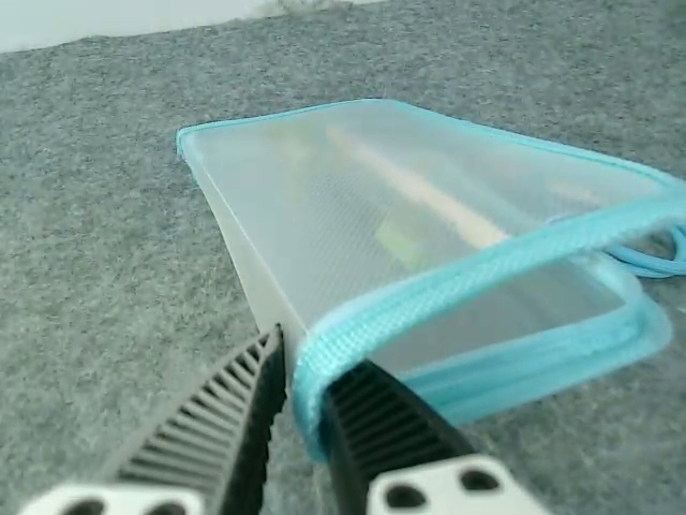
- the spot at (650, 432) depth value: 0.175 m
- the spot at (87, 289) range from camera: 0.223 m
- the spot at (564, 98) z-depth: 0.293 m
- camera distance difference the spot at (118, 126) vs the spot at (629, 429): 0.116 m
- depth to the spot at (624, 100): 0.289 m
